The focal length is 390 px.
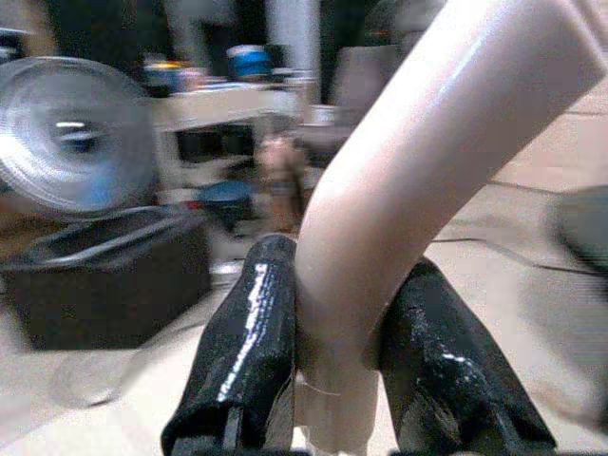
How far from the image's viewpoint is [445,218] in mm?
64

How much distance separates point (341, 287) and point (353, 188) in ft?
0.057

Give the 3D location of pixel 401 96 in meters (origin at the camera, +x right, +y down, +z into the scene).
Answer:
(0.016, -0.020, 0.061)

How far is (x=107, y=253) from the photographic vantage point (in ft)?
3.306

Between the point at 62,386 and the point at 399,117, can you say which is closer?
the point at 399,117

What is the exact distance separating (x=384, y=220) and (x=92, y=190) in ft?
3.644

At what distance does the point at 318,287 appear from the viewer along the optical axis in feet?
0.225

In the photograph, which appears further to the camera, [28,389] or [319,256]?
[28,389]

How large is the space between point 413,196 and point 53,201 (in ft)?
3.635

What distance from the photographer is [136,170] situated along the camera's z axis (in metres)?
1.072

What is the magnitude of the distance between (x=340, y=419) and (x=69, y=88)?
1.142 meters

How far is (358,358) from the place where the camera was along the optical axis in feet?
0.249

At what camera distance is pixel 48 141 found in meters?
0.957

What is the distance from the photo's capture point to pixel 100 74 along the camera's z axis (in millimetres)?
1010

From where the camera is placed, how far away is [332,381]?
80 mm

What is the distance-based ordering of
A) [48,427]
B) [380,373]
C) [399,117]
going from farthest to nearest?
[48,427], [380,373], [399,117]

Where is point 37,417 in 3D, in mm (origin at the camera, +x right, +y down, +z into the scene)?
(-629, 456, 909)

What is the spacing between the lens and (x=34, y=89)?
3.075 feet

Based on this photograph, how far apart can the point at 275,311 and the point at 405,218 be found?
25mm

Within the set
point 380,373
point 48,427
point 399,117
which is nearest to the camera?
point 399,117

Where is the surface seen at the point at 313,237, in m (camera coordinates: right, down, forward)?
(0.002, 0.002, 0.068)
